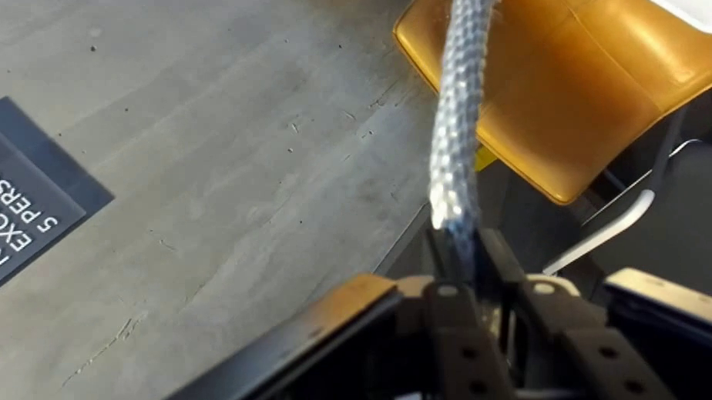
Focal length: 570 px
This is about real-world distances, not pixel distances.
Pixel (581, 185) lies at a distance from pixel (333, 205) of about 14 in.
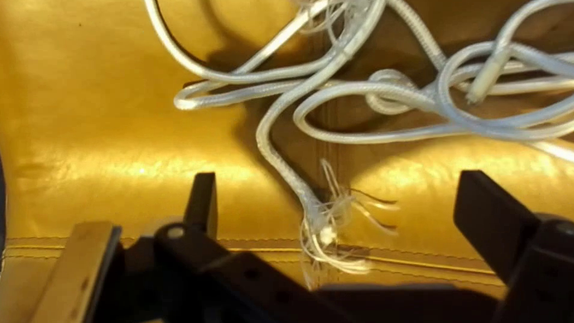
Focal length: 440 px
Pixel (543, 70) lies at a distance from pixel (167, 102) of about 8 in.
